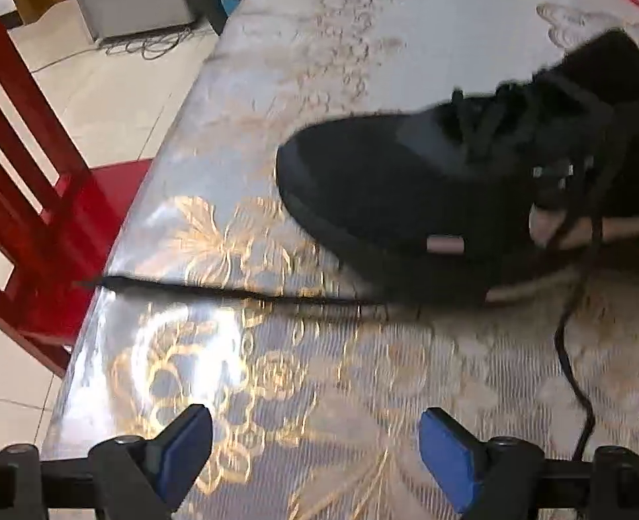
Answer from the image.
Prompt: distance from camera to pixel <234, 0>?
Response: The range from the camera to pixel <234, 0> is 1.82 m.

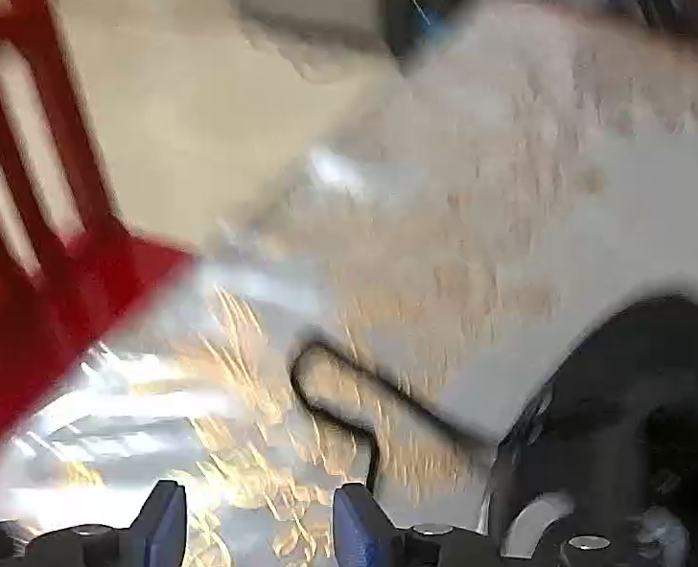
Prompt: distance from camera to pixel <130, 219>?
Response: The range from the camera to pixel <130, 219> is 1.54 m.

